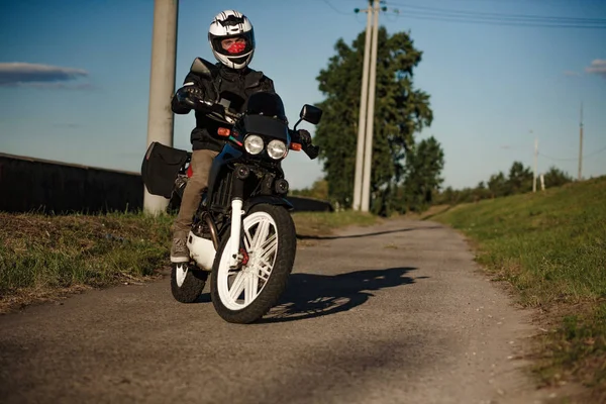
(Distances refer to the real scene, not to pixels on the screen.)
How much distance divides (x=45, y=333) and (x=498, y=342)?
2.62 m

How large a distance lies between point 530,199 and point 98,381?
105 ft

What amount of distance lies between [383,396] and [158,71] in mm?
9154

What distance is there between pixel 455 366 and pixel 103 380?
5.65 ft

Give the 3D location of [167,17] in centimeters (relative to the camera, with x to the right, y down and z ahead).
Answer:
(-209, -284, 1146)

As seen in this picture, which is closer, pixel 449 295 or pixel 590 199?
pixel 449 295

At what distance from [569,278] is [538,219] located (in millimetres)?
13610

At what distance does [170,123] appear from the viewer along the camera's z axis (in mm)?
11430

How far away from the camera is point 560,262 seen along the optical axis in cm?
845

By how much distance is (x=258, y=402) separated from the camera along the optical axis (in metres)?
2.97

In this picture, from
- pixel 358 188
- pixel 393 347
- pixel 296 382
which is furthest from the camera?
pixel 358 188

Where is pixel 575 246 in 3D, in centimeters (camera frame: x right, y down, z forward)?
(363, 60, 993)

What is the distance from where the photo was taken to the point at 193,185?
540cm

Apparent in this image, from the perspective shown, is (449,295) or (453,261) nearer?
(449,295)

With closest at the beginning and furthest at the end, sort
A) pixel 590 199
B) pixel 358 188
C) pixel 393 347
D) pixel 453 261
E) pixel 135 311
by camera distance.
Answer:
pixel 393 347, pixel 135 311, pixel 453 261, pixel 590 199, pixel 358 188

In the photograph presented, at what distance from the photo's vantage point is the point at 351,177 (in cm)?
5512

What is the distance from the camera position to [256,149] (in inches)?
185

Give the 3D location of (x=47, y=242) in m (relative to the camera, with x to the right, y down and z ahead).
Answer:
(-2.50, 0.40, 7.29)

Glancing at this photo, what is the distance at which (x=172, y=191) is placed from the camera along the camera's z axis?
5738 mm

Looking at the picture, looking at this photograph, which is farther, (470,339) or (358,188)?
(358,188)

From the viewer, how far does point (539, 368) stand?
3.53m

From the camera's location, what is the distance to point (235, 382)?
326 centimetres

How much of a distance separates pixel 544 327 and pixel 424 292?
2.06 metres
